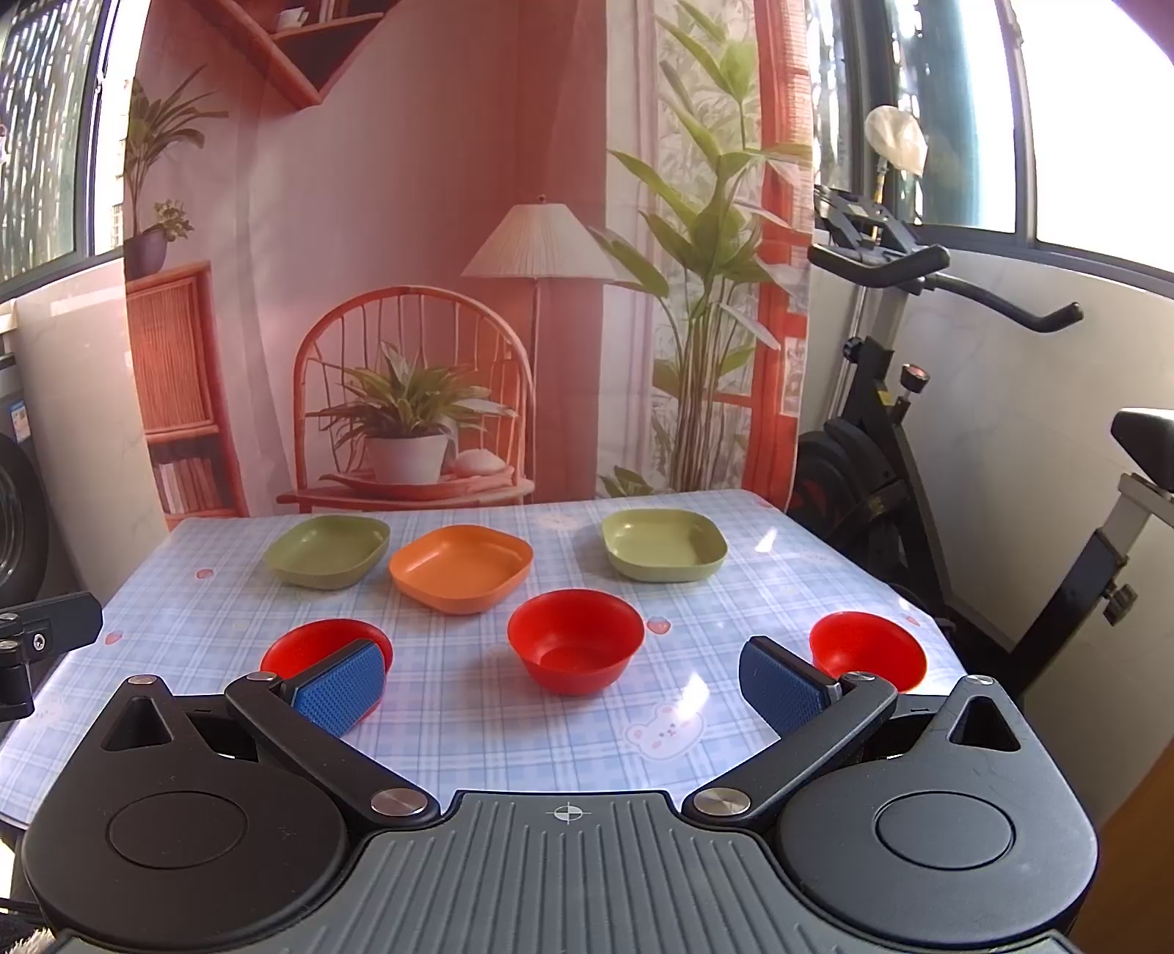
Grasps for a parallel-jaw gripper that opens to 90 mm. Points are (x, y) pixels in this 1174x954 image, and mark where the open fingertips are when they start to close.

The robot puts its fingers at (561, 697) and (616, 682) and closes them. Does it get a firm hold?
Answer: No

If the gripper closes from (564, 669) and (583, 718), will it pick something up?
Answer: Yes

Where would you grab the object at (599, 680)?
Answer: [[574, 669], [619, 711]]

